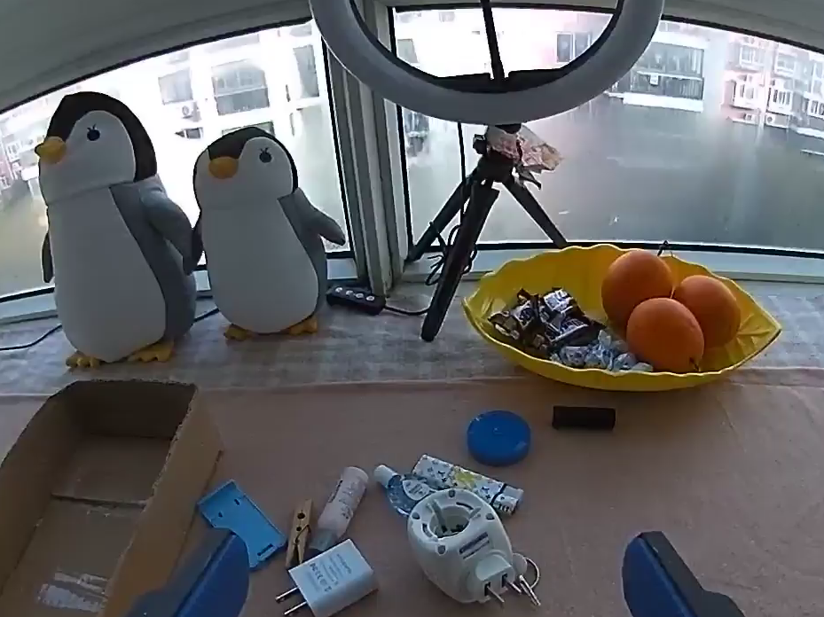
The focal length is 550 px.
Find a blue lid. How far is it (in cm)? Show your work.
Pixel: (498, 438)
Endpoints: (466, 438), (529, 438)
Span in pixels = 529 - 466 = 63 px
Physical span ≈ 4.8 cm
Depth = focal length × physical span / span in pixels = 550 × 4.8 / 63 = 41.9 cm
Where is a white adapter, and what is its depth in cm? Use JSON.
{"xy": [330, 582], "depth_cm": 31.9}
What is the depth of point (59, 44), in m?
0.39
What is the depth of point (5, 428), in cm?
47.3
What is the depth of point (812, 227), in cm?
59.4
